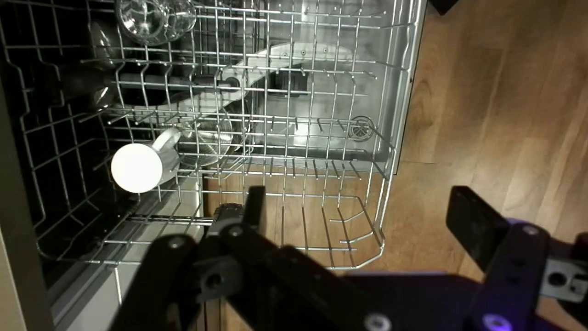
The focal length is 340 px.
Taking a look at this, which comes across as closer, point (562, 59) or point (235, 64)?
point (235, 64)

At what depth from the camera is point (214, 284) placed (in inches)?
4.52

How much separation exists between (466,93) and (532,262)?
4.068 ft

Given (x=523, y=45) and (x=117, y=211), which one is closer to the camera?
(x=117, y=211)

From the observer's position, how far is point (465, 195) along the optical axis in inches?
5.78

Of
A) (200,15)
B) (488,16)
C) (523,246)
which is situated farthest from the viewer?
(488,16)

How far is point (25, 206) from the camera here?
35.7cm

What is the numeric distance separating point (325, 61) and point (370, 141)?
0.568 feet

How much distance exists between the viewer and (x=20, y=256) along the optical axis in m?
0.343

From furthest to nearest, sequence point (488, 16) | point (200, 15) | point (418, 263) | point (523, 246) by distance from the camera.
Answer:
point (418, 263)
point (488, 16)
point (200, 15)
point (523, 246)

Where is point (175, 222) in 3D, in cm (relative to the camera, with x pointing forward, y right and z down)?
(65.1, -23.2, 10.8)

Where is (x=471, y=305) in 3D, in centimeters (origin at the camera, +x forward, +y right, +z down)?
(7.4, 3.9, 3.1)

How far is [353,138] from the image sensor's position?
0.642 meters

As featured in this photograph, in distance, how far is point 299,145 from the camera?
0.661 m

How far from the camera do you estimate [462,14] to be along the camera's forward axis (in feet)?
3.587

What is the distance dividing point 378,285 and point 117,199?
26.97 inches

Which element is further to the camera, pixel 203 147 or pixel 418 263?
pixel 418 263

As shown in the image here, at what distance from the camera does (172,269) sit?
0.095 meters

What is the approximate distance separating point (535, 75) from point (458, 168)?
39.9 centimetres

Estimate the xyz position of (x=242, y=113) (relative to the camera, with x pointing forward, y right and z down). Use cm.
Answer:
(62.4, -9.9, -9.7)

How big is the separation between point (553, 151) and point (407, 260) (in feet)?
2.249

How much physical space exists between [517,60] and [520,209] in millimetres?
578

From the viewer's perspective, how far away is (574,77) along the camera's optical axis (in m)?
1.165
